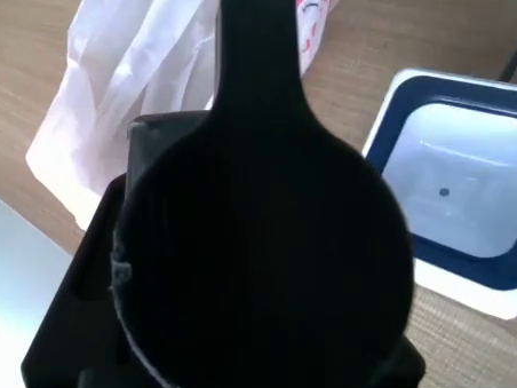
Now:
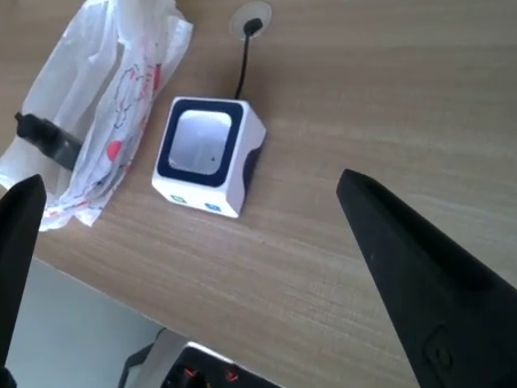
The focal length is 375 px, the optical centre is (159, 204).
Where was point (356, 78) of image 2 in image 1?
out of view
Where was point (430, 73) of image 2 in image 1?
out of view
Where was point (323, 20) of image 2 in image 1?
out of view
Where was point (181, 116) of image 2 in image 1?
[418, 110]
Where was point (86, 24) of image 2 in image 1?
out of view
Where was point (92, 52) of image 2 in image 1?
out of view
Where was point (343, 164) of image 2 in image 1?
out of view
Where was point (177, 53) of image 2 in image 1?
out of view
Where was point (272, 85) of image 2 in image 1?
out of view
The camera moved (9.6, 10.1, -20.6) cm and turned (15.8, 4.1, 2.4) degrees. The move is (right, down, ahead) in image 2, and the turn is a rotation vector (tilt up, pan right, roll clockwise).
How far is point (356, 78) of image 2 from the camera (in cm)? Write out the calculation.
Match in image 1: out of view, so can't triangulate
Depth ≈ 40.1 cm
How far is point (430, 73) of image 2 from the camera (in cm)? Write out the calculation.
Match in image 1: out of view, so can't triangulate
Depth ≈ 36.6 cm
